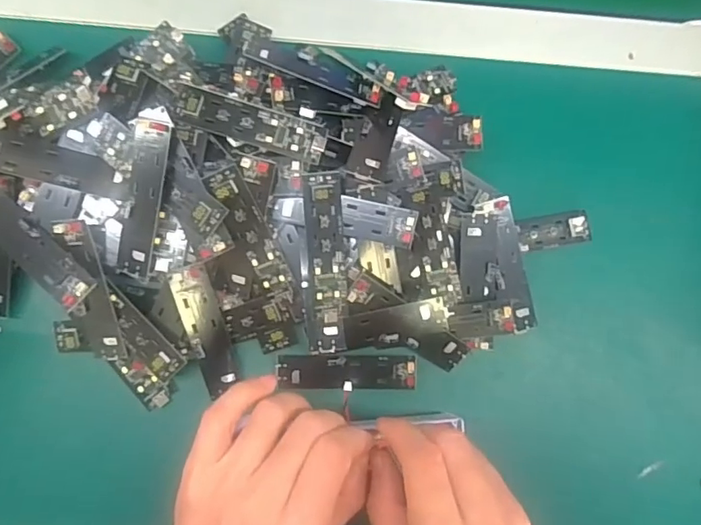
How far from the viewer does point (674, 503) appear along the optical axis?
36.8 centimetres

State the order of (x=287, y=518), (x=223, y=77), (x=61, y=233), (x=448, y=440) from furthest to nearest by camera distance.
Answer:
(x=223, y=77) → (x=61, y=233) → (x=448, y=440) → (x=287, y=518)

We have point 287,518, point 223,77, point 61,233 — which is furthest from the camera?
point 223,77

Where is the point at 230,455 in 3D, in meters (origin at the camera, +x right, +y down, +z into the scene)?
(-0.060, 0.097, 0.266)

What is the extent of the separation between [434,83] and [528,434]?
25.3 centimetres

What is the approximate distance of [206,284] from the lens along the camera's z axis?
12.97 inches

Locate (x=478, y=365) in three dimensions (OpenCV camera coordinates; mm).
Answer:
(86, 69, 363)

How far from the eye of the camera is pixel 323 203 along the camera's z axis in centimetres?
32.2

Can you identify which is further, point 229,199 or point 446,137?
point 446,137

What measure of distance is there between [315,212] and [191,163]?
7.9 centimetres

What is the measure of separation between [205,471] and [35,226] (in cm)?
17.4

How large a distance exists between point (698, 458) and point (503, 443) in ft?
0.442

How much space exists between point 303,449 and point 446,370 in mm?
133

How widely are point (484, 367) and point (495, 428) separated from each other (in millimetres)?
41

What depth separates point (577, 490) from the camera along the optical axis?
1.204 ft

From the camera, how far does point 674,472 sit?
0.371m

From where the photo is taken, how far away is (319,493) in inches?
9.92

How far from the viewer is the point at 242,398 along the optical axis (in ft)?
0.899

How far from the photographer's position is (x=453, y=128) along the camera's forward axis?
360 millimetres

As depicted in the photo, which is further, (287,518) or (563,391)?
(563,391)

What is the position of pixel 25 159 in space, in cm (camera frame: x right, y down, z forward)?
(-18.5, -5.8, 29.6)

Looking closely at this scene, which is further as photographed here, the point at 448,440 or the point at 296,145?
the point at 296,145

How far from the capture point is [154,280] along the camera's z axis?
0.327m
